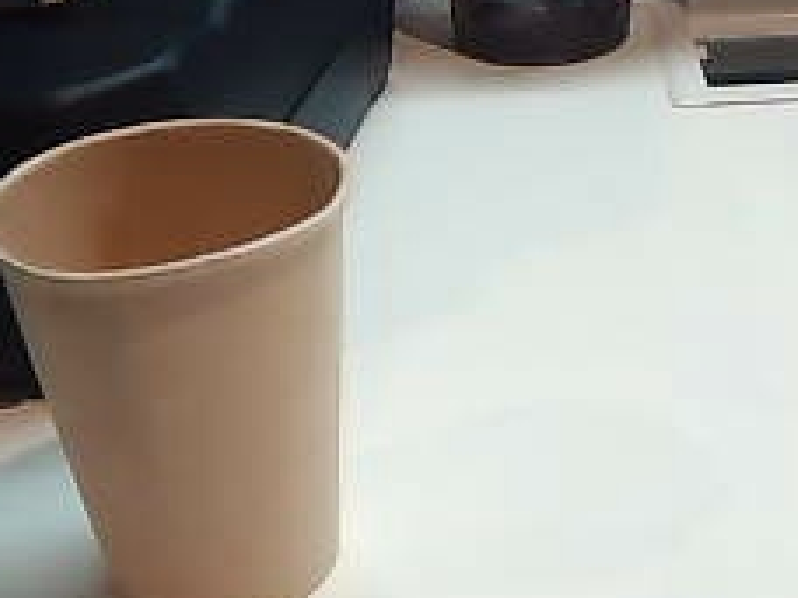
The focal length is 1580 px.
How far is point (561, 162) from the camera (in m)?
0.55
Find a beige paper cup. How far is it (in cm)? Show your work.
Pixel: (180, 368)
Edges: (36, 374), (341, 374)
Size in pixels = 341 - 36 = 305 px
True size ≈ 6.2 cm
Distance = focal length · true size / size in pixels = 1580 · 6.2 / 305 = 32.1 cm
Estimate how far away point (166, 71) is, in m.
0.41
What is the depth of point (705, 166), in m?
0.54
